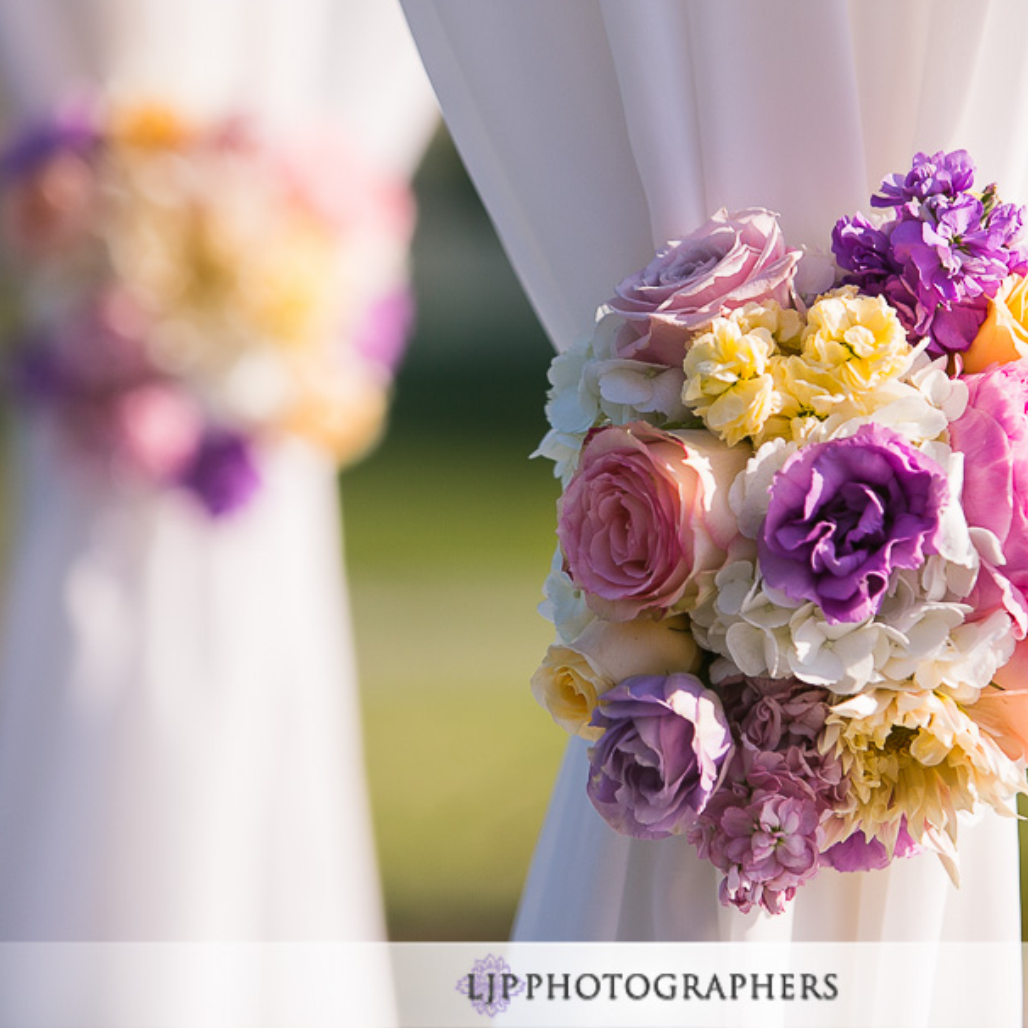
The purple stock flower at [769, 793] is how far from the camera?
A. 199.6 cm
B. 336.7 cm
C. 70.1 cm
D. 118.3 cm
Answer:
C. 70.1 cm
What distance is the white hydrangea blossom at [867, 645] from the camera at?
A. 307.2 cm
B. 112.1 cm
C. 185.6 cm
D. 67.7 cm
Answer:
D. 67.7 cm
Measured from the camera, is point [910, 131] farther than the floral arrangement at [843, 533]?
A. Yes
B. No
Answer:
A. Yes
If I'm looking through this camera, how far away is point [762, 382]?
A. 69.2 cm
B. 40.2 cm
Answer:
A. 69.2 cm
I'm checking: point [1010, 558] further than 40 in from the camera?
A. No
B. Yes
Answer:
A. No
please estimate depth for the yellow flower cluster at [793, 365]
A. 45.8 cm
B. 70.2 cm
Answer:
B. 70.2 cm
